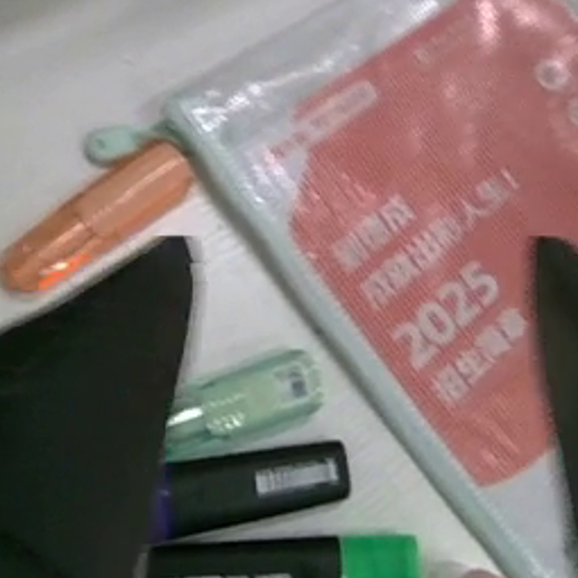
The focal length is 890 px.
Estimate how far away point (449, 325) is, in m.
0.400
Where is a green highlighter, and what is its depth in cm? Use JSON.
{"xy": [282, 574], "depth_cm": 32.9}
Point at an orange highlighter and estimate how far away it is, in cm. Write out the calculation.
Location: (100, 221)
Edges: (1, 278), (187, 161)
Apparent size = √((187 - 1)² + (278 - 161)²) = 220 px
Physical size ≈ 8.6 cm
Depth = focal length × physical size / apparent size = 890 × 8.6 / 220 = 34.8 cm
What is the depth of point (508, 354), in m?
0.405
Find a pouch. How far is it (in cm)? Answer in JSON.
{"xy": [474, 259], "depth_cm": 41.6}
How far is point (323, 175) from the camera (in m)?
0.405
